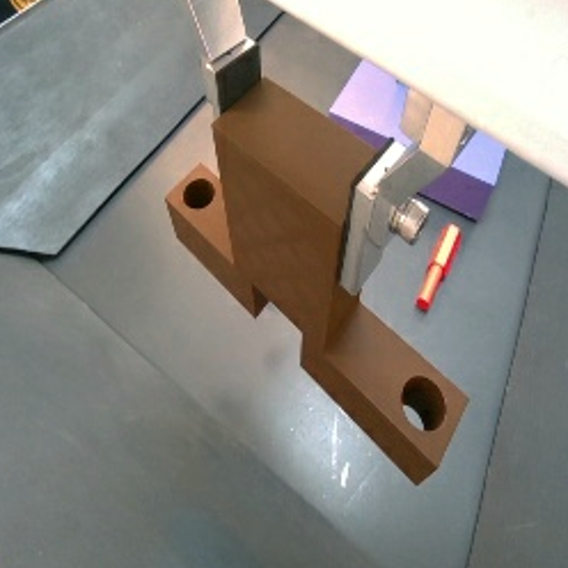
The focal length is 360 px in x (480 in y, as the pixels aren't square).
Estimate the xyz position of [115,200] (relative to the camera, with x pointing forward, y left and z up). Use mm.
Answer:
(522, 250, 93)

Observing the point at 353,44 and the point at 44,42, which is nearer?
the point at 353,44

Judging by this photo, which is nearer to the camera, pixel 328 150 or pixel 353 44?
pixel 353 44

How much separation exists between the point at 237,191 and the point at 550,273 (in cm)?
43.2

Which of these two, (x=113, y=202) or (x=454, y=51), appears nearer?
(x=454, y=51)

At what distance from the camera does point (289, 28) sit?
716 millimetres

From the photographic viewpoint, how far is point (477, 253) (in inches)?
18.39

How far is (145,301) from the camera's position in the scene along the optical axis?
446mm

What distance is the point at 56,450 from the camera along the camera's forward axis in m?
0.265

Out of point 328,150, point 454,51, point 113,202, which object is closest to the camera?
point 454,51

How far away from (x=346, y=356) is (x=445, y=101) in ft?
0.391

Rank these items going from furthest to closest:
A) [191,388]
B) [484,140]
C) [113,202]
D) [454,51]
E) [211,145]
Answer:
[211,145]
[113,202]
[484,140]
[191,388]
[454,51]

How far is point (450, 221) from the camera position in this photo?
49.2cm

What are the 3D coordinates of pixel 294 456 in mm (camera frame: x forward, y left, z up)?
(363, -10, -132)

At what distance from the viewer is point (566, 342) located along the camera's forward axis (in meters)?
0.365

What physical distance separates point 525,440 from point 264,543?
253 mm

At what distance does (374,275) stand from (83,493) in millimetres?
351

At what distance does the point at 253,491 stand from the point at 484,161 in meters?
0.411

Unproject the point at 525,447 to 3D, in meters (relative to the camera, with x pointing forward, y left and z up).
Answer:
(0.336, -0.225, -0.114)

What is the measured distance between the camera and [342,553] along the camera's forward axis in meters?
0.302

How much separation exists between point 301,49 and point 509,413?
57.4cm

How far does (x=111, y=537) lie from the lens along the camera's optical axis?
236 millimetres

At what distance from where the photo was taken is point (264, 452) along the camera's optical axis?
1.196 ft
